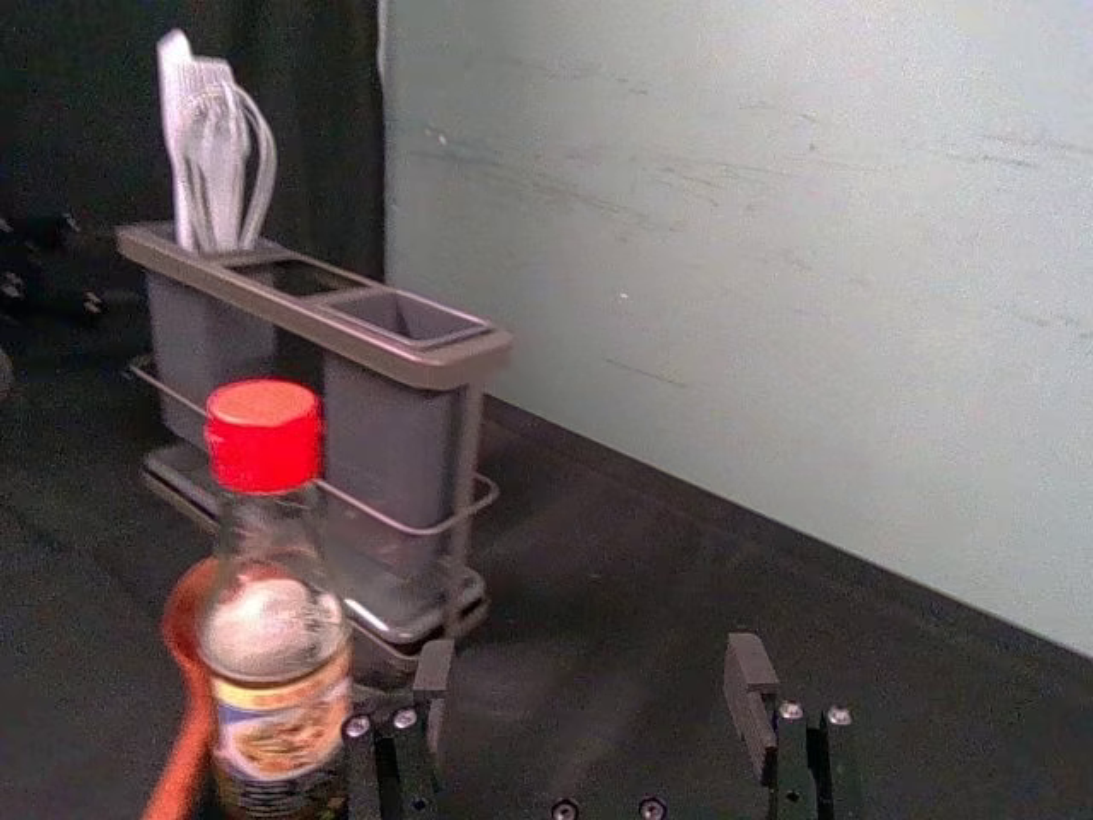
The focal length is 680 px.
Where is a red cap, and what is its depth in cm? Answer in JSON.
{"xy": [263, 426], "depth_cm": 17.6}
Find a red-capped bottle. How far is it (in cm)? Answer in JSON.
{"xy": [275, 631], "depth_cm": 20.2}
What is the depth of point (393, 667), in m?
0.320
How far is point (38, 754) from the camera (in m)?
0.260
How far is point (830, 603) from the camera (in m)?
0.421
